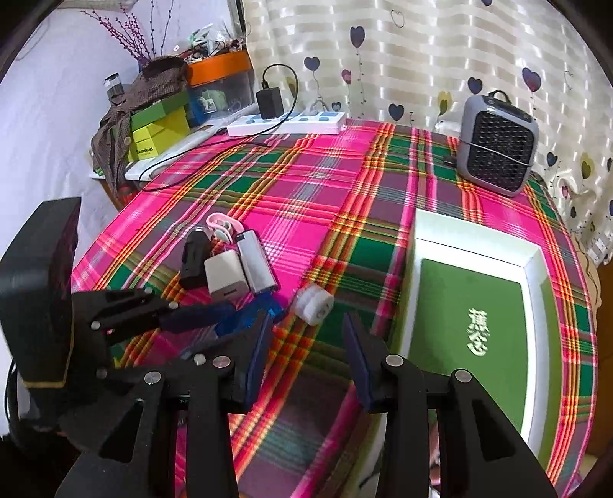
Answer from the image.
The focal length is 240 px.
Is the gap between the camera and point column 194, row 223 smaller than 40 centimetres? yes
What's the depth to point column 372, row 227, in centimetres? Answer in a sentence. In this image, the depth of point column 372, row 227 is roughly 23.1 centimetres.
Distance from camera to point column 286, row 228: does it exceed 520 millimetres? no
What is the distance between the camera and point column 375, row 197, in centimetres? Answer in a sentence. The camera is separated from point column 375, row 197 by 26.2 centimetres.
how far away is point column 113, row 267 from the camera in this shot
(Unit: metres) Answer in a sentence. Point column 113, row 267 lies at roughly 0.247 metres from the camera.
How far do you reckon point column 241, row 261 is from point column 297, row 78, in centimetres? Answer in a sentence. As the crow flies, point column 241, row 261 to point column 297, row 78 is 60.1 centimetres.
